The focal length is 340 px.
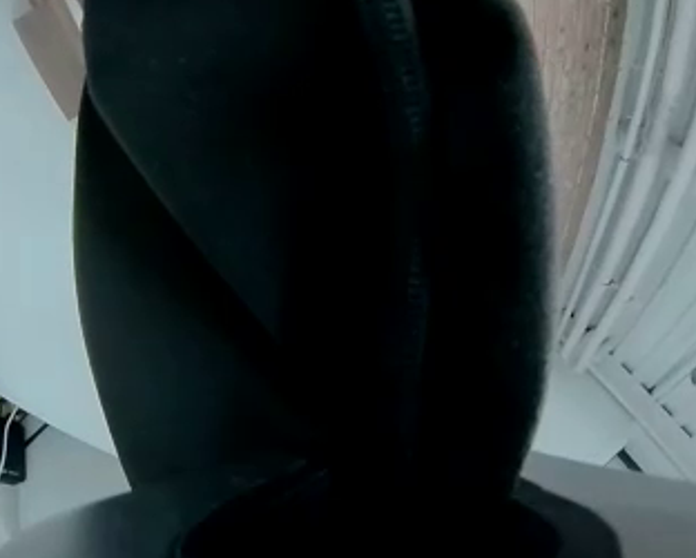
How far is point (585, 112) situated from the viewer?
3.717 ft

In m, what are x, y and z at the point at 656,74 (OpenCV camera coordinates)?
(1.205, -0.813, 0.886)

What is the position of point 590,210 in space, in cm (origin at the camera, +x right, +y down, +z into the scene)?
(137.2, -38.7, 161.9)

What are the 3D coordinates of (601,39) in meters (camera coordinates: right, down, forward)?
(0.948, -0.922, 0.907)

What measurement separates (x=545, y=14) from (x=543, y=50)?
118mm

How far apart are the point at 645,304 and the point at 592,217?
881 mm

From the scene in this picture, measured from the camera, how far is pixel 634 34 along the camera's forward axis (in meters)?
0.91

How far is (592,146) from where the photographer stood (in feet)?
4.24

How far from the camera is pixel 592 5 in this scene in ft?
2.61

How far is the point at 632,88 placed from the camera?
1075 millimetres

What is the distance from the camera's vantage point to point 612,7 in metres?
0.82

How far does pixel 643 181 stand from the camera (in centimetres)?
118.2

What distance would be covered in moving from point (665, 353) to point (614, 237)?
3.898ft

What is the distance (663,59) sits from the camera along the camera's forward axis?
83.4cm

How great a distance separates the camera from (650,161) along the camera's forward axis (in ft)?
3.63

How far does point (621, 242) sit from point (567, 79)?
95.1 cm
